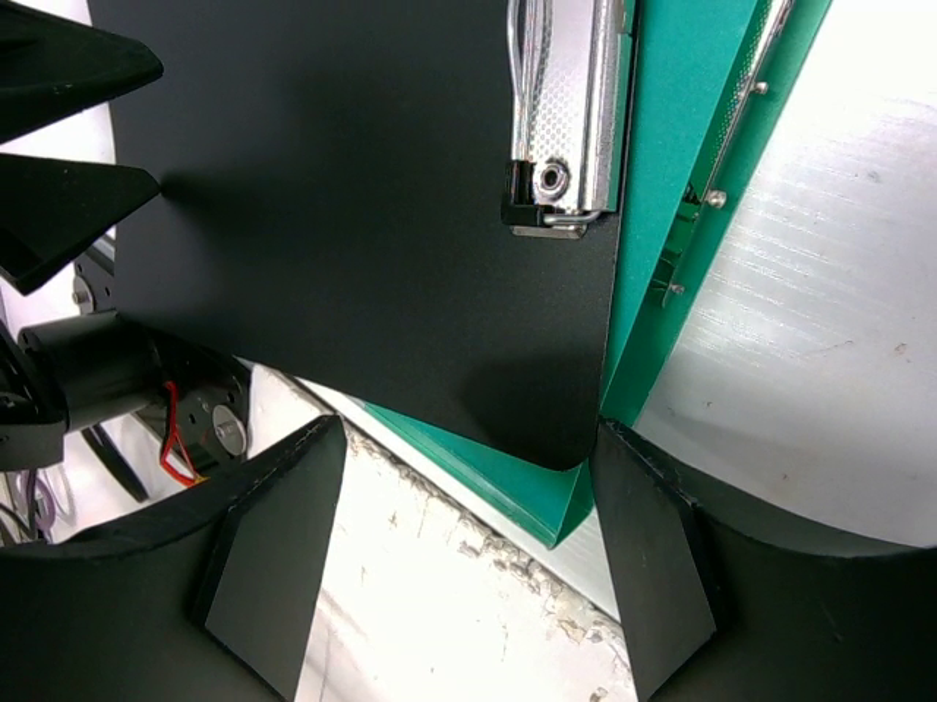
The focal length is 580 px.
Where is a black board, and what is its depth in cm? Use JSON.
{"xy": [368, 218], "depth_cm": 19.8}
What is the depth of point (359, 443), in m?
0.256
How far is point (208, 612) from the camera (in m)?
0.074
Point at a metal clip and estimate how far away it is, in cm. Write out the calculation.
Location: (571, 117)
Endpoints: (513, 117), (626, 119)
Size in the image = √((626 - 513)² + (119 - 117)²) = 113 px
Real size ≈ 2.8 cm
Depth = focal length × real size / size in the image = 580 × 2.8 / 113 = 14.4 cm
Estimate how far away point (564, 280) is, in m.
0.153
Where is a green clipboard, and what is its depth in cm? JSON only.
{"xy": [659, 293], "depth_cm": 14.7}
